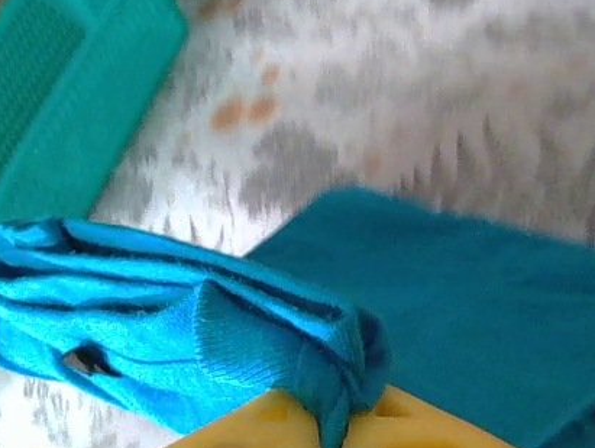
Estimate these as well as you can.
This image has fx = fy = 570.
(1) I want to know how far the surface at <116, 80> is from the camera. (Unit: mm) No need to be exact. Format: JSON
Solution: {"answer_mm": 562}
(2) Find which of the surface at <510, 370> and the surface at <375, 224> lies farther from the camera. Format: JSON
Solution: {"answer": "surface at <375, 224>"}
(3) How far away does the surface at <171, 229> sit from the point where this was shot? (Unit: mm) No need to be exact. Format: JSON
Solution: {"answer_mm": 506}
(4) Less than 150 millimetres between the lens and the surface at <543, 263>? Format: JSON
Solution: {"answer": false}
(5) Depth reading at the surface at <478, 150>? (Unit: mm) No need to be exact. Format: JSON
Solution: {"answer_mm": 372}
(6) camera to the surface at <146, 67> distance pls
(Unit: mm) No need to be exact. Format: JSON
Solution: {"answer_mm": 593}
(7) Could you work out the distance between the surface at <510, 370> and the surface at <171, 229>? (Unit: mm) No need to be exact. Format: JSON
Solution: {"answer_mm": 327}
